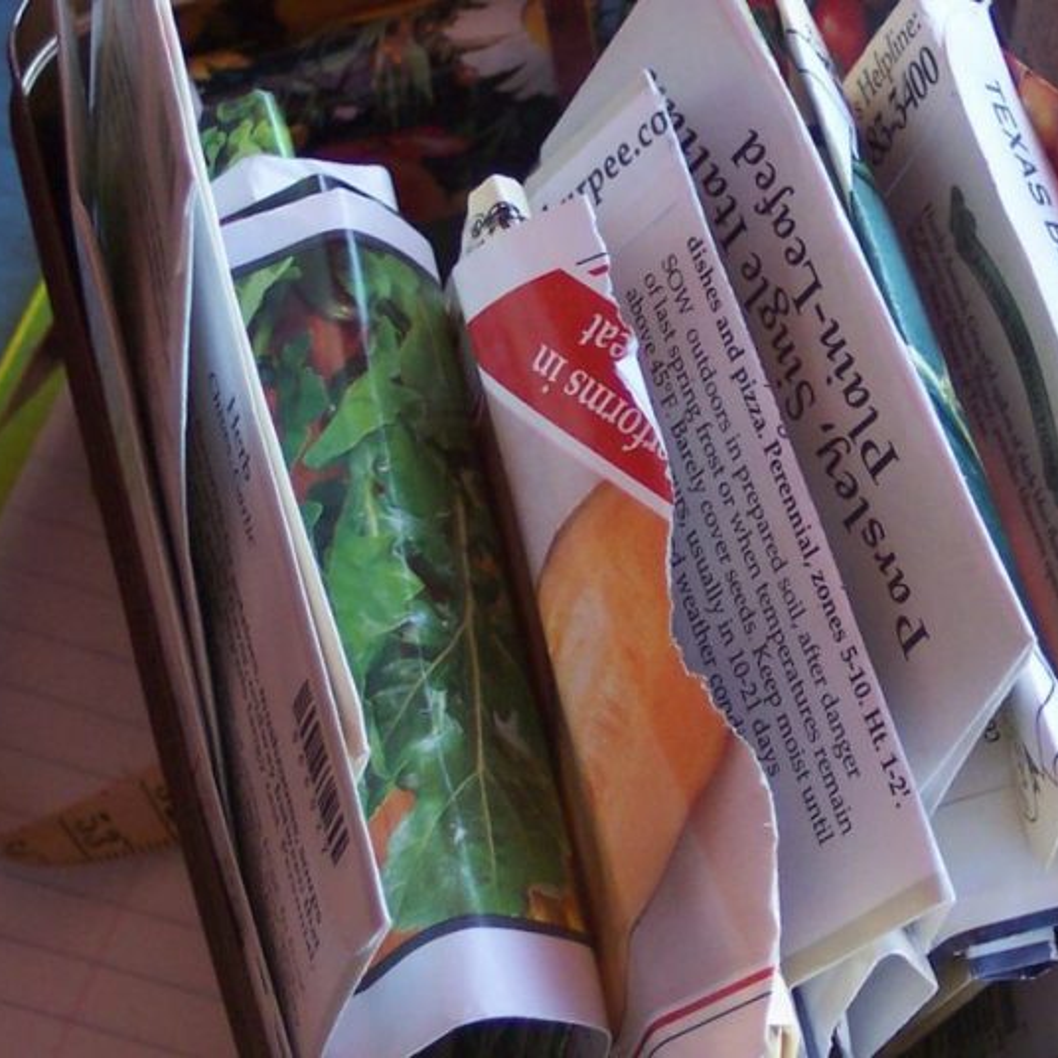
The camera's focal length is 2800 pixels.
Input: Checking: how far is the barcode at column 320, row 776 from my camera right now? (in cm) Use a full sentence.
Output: The estimated depth of the barcode at column 320, row 776 from the camera is 25.0 centimetres.
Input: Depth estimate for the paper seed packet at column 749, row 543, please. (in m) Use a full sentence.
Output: From the viewpoint of this photo, the paper seed packet at column 749, row 543 is 0.271 metres away.
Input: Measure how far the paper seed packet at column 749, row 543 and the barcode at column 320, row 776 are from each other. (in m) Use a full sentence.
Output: The direct distance between the paper seed packet at column 749, row 543 and the barcode at column 320, row 776 works out to 0.047 metres.
